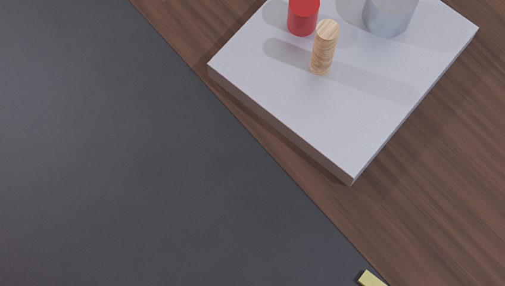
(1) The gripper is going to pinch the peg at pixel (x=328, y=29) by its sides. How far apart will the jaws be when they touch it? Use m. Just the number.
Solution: 0.018
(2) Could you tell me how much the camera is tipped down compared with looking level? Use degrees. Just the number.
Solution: 71
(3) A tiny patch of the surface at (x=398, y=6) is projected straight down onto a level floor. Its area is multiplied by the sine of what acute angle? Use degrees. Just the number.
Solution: 90
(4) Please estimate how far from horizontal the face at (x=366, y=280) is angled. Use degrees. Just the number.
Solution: 1
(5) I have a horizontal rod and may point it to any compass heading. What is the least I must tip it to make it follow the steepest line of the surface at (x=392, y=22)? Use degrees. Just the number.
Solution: 90
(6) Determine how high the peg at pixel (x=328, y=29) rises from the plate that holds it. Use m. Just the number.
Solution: 0.065
